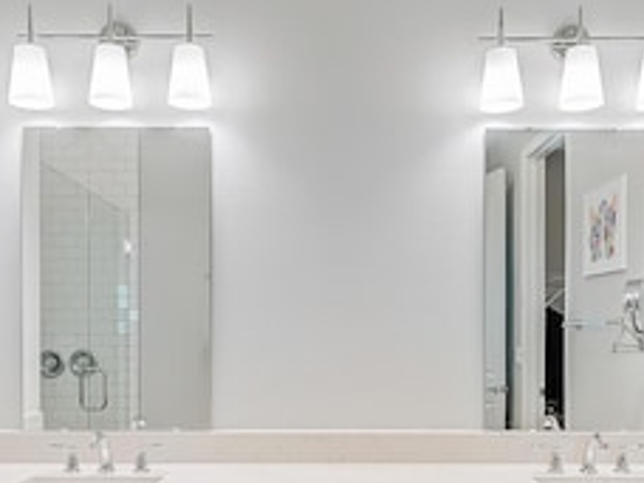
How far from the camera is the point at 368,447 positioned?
8.95 ft

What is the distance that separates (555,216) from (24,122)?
1648 mm

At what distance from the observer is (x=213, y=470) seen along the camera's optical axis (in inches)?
105

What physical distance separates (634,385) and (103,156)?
1.77 m

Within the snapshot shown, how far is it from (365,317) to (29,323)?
1.02 m

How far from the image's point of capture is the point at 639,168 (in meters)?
2.83

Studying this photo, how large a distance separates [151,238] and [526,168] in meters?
1.17

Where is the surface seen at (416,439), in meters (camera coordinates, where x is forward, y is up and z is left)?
(2.72, -0.60, -0.29)

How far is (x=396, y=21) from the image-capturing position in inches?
113

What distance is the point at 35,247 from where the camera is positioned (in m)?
2.85

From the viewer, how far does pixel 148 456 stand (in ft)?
8.97

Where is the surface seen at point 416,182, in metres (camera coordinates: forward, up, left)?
(2.85, 0.17, -0.29)

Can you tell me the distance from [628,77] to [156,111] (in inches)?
57.3

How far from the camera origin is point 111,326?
2.82 metres

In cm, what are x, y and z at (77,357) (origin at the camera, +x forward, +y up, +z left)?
(280, -36, 74)

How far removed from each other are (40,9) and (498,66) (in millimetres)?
1389

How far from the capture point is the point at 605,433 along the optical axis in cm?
273

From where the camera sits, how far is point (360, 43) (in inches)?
113
